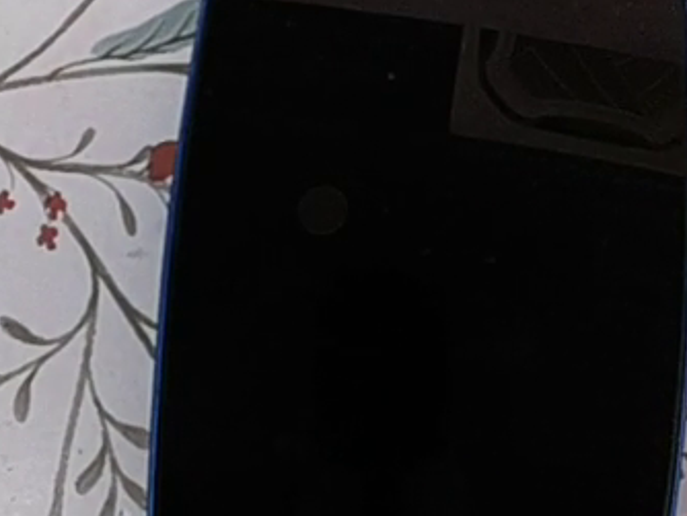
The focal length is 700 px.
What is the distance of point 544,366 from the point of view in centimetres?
8.6

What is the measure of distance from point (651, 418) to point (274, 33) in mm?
73

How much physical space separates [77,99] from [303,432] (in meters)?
0.062

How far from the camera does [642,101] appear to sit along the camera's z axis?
0.090m

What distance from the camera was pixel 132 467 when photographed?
0.318 ft

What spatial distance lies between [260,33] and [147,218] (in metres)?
0.031

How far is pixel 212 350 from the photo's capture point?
90 millimetres

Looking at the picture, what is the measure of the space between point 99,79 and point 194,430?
0.056 m

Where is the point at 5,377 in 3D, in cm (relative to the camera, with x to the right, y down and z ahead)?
(-5.3, 1.8, 10.0)

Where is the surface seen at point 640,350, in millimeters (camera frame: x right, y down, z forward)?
(39, 12, 86)

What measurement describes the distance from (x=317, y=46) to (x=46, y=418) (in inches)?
2.67

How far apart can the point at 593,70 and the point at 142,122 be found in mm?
66

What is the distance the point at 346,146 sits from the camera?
92 mm

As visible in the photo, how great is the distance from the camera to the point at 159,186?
0.101 metres

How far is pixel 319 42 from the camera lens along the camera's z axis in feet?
0.309

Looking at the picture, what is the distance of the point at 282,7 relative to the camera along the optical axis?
0.312 ft

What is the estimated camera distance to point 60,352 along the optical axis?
0.099 m

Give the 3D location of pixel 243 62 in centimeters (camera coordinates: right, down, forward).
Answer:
(-1.4, -2.7, 9.4)
